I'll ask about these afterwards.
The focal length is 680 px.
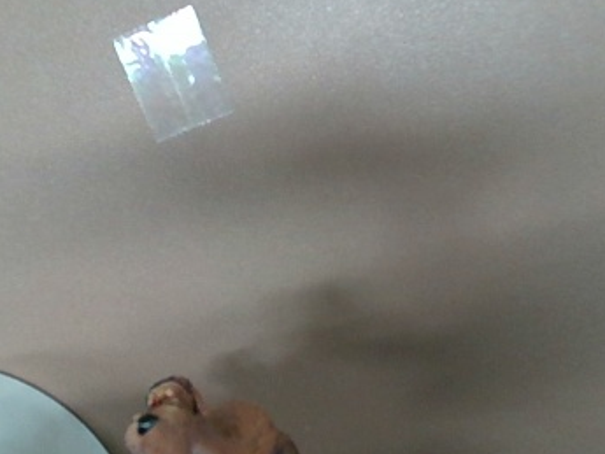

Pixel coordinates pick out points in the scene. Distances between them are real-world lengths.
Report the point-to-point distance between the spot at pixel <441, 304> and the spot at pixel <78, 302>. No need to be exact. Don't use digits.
eleven centimetres
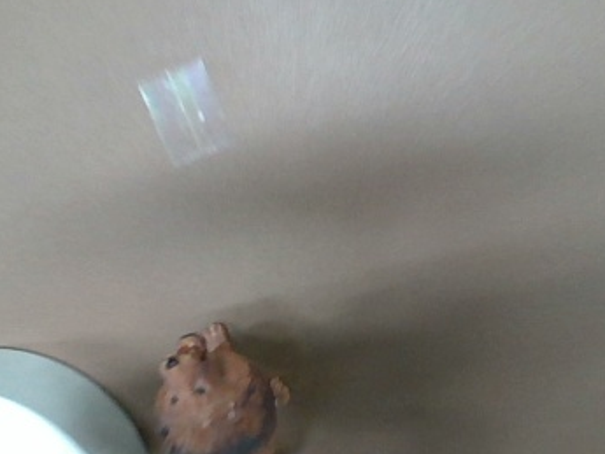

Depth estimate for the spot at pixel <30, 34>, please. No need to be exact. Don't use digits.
twenty-three centimetres
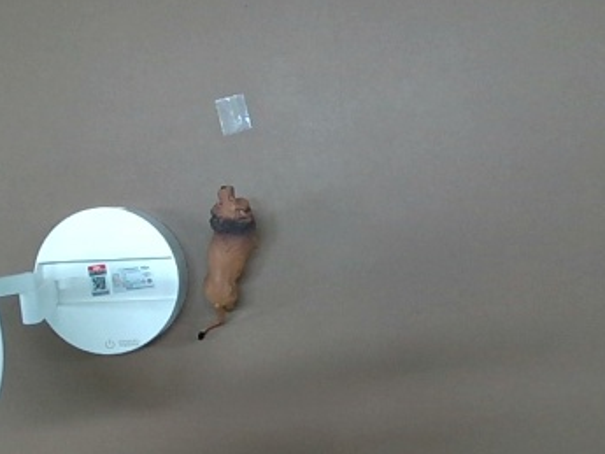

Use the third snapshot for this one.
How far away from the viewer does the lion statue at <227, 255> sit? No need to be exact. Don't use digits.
fifty centimetres
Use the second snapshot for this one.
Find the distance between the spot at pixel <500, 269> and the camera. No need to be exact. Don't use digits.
twenty-three centimetres
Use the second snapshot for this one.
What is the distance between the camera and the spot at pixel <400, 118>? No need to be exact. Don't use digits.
twenty-three centimetres
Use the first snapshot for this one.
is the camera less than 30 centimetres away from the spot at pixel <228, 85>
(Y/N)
Y
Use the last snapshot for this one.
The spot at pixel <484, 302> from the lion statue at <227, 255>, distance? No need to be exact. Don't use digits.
twenty-one centimetres
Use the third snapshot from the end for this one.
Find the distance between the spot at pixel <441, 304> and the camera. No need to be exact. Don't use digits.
nineteen centimetres
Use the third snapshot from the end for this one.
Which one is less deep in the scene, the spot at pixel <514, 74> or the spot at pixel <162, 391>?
the spot at pixel <162, 391>
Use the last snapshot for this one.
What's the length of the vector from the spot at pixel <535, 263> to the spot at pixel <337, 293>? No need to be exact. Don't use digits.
sixteen centimetres
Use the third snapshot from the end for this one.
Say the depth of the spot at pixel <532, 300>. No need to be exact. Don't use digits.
nineteen centimetres
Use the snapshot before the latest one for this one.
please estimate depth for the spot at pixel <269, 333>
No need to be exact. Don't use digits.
twenty-four centimetres
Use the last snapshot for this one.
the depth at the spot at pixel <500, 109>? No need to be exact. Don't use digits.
fifty-five centimetres
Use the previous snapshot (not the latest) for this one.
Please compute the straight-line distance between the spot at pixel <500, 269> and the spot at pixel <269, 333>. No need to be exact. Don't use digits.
eight centimetres
